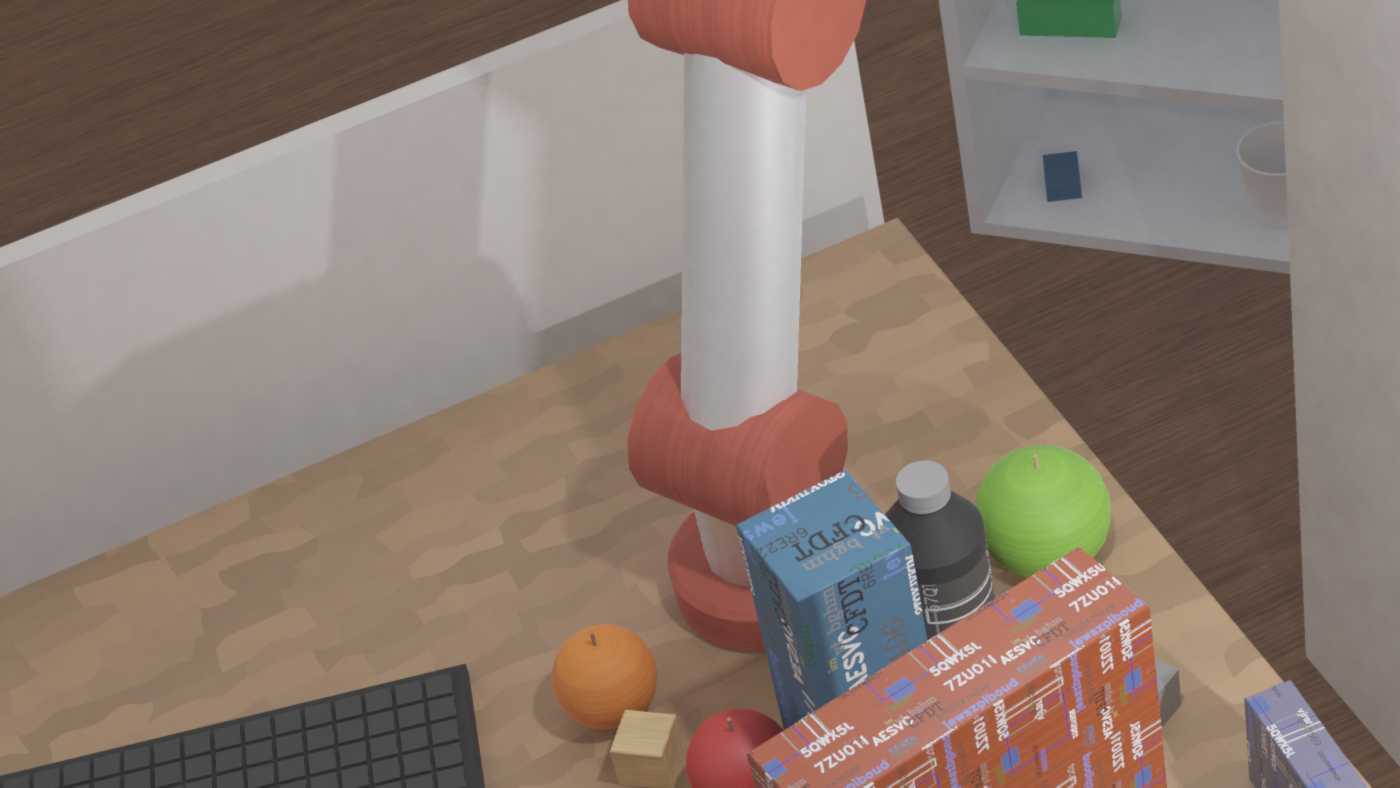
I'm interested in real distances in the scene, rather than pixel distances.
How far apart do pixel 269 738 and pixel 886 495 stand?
417 millimetres

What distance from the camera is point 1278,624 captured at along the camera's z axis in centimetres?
258.6

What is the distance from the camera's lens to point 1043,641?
1.309m

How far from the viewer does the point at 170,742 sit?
1.757m

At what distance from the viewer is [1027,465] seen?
67.73 inches

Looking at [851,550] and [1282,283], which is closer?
[851,550]

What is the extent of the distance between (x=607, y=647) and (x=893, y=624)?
0.213 metres

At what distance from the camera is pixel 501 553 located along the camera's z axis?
1.851 m

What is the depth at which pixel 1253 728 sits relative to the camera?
1.573 m

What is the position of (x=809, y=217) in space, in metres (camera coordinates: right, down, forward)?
(0.079, -0.128, 2.072)

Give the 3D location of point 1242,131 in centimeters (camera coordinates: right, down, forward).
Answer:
(58.1, -28.1, 306.8)

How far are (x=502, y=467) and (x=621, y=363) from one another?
0.118m

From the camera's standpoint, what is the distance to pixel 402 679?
1766 mm

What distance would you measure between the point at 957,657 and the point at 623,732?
0.411 meters

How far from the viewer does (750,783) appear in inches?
63.91

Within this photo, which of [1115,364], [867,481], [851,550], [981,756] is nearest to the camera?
[981,756]

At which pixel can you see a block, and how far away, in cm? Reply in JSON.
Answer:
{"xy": [647, 749], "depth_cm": 166.8}

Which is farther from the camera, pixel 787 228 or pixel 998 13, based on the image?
pixel 998 13
